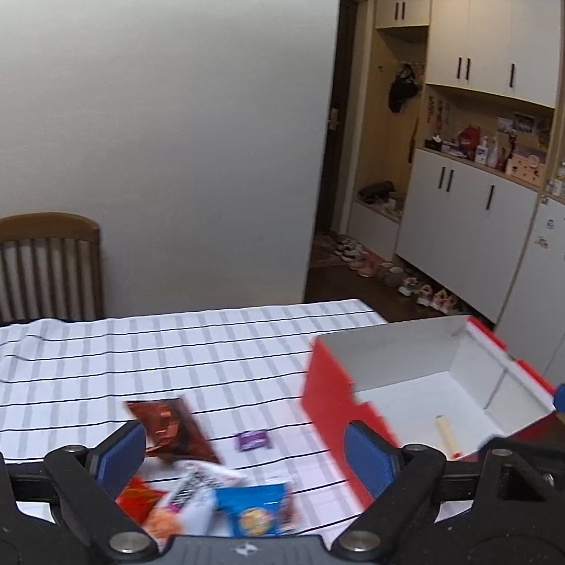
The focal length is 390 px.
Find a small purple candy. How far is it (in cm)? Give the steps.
Position in the image: (253, 439)
Edge pixels: (234, 442), (270, 438)
Apparent size = sqrt((270 - 234)**2 + (442 - 438)**2) = 36 px
True size ~ 4.0 cm
Depth = focal length * true size / apparent size = 390 * 4.0 / 36 = 43.3 cm
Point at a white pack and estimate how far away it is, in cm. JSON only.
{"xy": [192, 494], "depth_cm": 31.4}
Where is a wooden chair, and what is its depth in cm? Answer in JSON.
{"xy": [38, 266], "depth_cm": 107.0}
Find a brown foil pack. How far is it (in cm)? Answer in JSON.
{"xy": [170, 428], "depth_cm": 37.5}
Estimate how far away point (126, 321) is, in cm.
60.6
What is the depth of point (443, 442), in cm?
43.4
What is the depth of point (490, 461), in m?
0.08
